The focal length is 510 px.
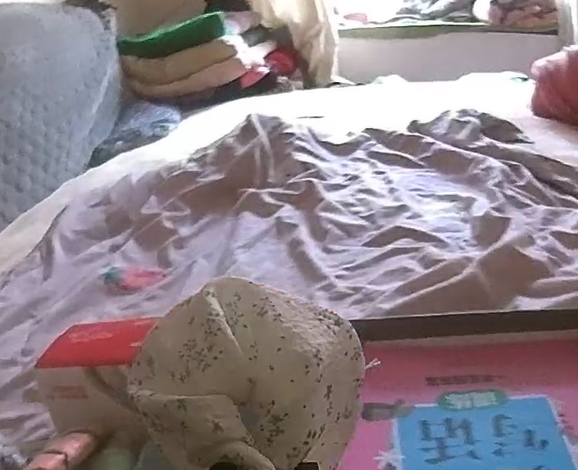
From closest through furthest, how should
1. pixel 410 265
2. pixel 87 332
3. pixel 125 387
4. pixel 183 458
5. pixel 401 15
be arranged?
1. pixel 183 458
2. pixel 125 387
3. pixel 87 332
4. pixel 410 265
5. pixel 401 15

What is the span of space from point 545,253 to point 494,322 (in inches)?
7.01

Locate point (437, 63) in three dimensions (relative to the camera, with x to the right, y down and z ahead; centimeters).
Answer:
(88.4, -106.7, 286.9)

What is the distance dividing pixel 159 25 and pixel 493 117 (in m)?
2.283

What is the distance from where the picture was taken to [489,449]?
27.6 centimetres

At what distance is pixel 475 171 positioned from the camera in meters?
0.732

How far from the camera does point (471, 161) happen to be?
0.761m

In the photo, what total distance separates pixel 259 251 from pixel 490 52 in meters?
2.801

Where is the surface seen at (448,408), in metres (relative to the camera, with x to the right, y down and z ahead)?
(0.109, 0.113, 0.315)

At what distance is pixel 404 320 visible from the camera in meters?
0.376

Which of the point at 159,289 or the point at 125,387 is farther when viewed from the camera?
the point at 159,289

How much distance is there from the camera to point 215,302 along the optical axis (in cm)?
12.5

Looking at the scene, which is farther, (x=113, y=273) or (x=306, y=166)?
(x=306, y=166)

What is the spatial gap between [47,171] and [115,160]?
0.627 feet

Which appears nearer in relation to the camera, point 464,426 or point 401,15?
point 464,426

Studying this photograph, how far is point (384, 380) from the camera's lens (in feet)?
1.142

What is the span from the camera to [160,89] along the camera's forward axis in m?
1.913

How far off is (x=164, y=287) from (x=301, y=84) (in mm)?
2119

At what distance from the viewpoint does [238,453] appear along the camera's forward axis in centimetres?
10.2

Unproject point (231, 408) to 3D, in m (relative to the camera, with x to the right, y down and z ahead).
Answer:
(-0.013, 0.038, 0.108)

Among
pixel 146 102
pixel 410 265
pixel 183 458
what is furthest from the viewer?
pixel 146 102

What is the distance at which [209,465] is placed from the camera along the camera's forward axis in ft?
0.343

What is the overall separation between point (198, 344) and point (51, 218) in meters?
0.888
